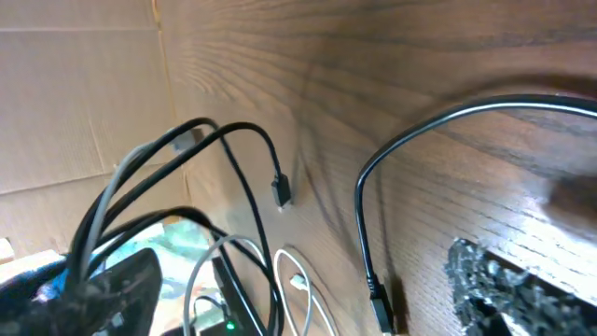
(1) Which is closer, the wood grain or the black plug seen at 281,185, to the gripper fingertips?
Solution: The wood grain
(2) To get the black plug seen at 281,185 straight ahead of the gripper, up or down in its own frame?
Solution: Down
